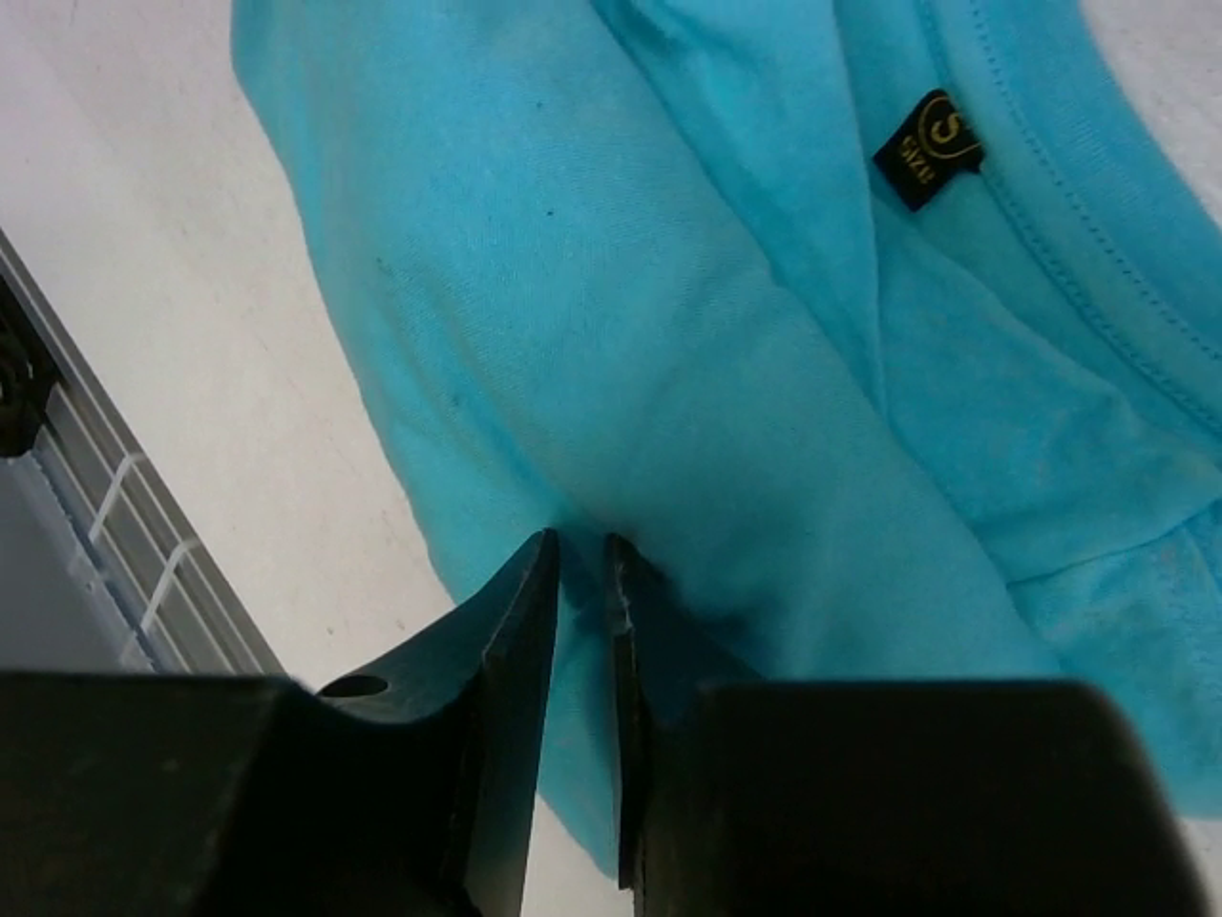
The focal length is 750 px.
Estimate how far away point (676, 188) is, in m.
0.135
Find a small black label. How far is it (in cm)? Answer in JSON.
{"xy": [936, 144], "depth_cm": 13.6}
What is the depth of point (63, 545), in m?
0.358
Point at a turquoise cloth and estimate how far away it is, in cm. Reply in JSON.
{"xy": [638, 304], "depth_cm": 13.3}
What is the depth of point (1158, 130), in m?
0.124
